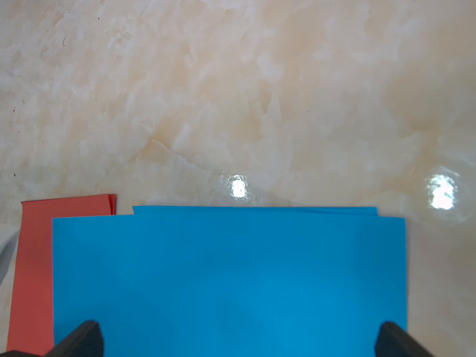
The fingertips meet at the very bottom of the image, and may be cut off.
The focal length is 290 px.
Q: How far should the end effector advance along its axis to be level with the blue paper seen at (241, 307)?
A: 5.5 centimetres
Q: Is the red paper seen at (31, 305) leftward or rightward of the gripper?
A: left
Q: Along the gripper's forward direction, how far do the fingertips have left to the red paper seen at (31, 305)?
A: 17.1 centimetres
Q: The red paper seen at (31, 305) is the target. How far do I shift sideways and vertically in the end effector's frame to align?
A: left: 24.3 centimetres, then down: 17.8 centimetres
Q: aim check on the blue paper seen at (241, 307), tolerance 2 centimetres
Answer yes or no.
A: no
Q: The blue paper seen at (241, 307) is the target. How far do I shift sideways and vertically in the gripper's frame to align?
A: left: 0.1 centimetres, then down: 4.6 centimetres
